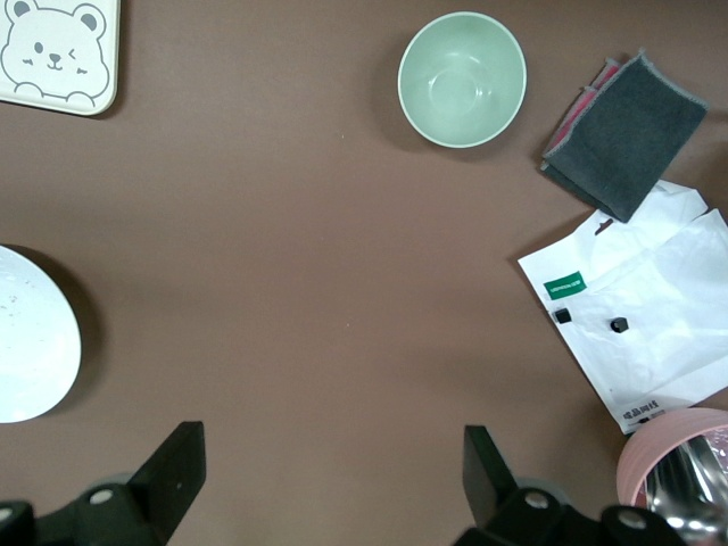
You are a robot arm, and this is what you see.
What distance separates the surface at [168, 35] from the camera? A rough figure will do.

0.46 meters

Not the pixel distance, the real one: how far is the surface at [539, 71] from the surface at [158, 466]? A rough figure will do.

0.49 meters

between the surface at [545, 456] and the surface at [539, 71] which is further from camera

The surface at [545, 456]

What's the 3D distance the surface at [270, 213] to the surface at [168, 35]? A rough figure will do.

0.21 meters

